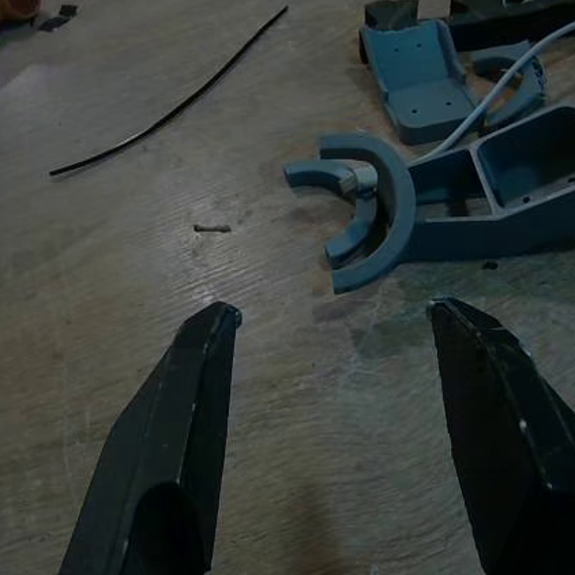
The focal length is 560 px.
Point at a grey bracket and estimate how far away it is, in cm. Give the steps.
Location: (416, 63)
Edges: (382, 91), (459, 60)
Size in the image = √((459 − 382)² + (91 − 60)²) = 83 px
Physical size ≈ 4.1 cm
Distance = focal length × physical size / size in the image = 560 × 4.1 / 83 = 27.7 cm
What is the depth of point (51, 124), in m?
0.318
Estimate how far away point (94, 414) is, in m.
0.194
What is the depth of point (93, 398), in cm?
19.9
